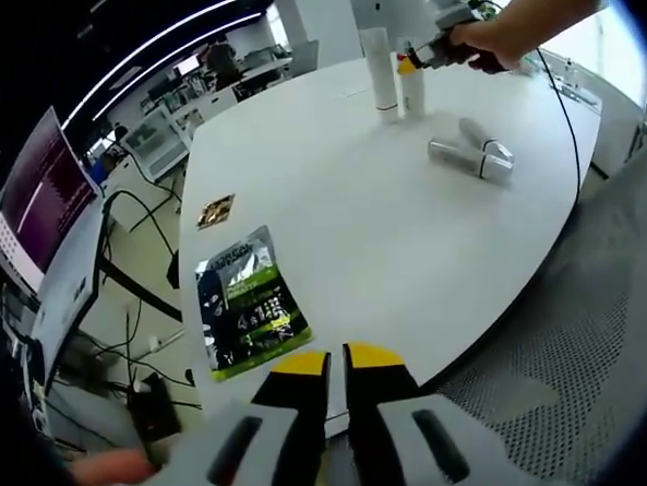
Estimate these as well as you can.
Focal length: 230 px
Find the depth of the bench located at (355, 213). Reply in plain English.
The bench located at (355, 213) sits 26.4 cm from the camera.
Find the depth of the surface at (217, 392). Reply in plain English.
The surface at (217, 392) sits 17.7 cm from the camera.
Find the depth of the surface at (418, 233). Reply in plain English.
The surface at (418, 233) sits 22.5 cm from the camera.
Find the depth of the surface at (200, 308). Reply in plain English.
The surface at (200, 308) sits 24.0 cm from the camera.
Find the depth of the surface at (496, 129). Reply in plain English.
The surface at (496, 129) sits 30.0 cm from the camera.
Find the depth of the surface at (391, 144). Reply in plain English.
The surface at (391, 144) sits 33.2 cm from the camera.
